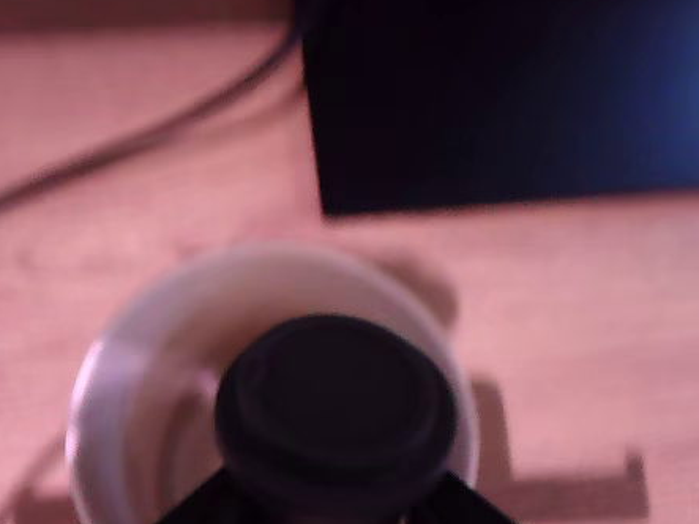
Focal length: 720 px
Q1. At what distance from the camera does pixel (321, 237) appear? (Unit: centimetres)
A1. Close to 25 centimeters.

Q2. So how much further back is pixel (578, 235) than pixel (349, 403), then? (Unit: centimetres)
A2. Around 17 centimeters, I think.

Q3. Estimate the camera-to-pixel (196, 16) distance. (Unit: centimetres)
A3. Around 29 centimeters.

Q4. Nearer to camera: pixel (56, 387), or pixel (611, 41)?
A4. That would be pixel (56, 387).

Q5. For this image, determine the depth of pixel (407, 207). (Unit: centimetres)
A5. About 26 centimeters.

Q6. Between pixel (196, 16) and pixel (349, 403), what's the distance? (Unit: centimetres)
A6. 24 centimeters or so.

